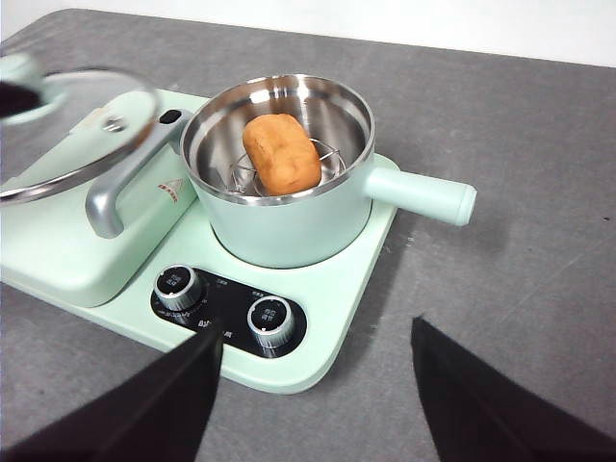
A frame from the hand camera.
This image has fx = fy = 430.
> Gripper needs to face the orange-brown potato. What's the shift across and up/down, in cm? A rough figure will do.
3 to the left, then 1 up
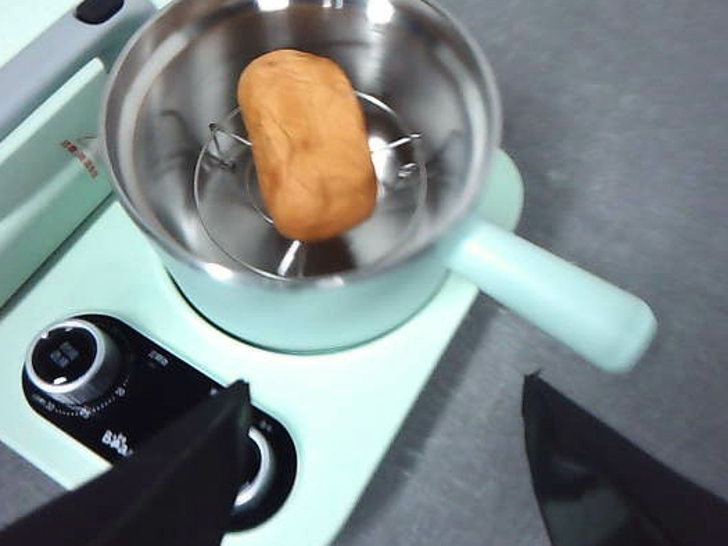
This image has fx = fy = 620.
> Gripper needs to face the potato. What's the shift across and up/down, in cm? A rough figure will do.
3 to the left, then 2 up
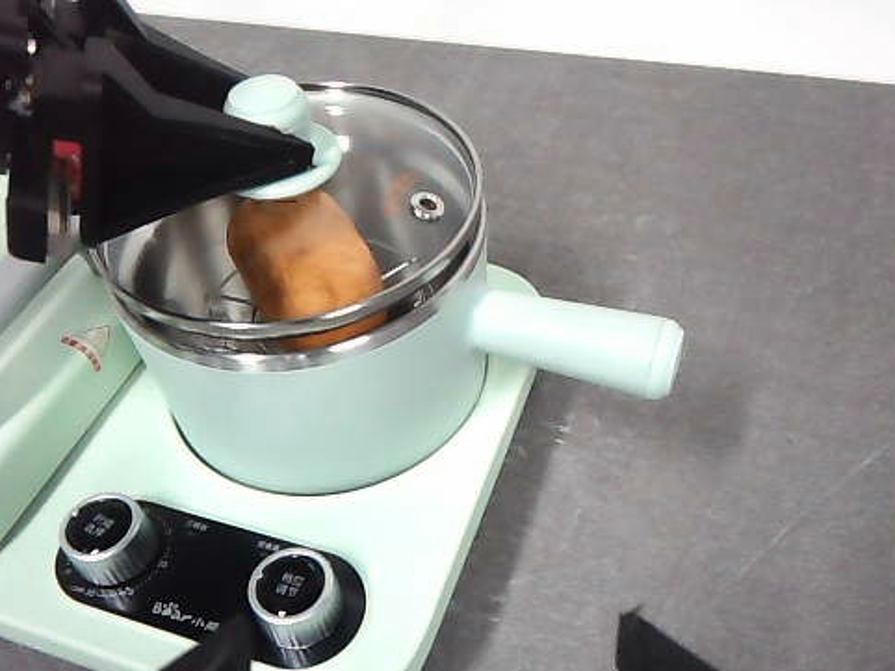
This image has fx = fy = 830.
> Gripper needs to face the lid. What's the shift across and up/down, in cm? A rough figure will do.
2 to the left, then 5 up
